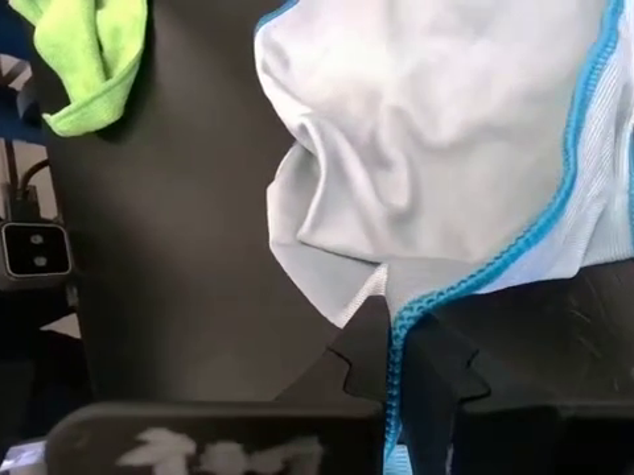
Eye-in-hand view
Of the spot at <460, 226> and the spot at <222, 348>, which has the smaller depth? The spot at <460, 226>.
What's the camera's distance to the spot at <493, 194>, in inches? Approximately 7.6 inches.
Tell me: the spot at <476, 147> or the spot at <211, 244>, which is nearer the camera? The spot at <476, 147>.
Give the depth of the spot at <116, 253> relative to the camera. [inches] Approximately 13.3 inches.
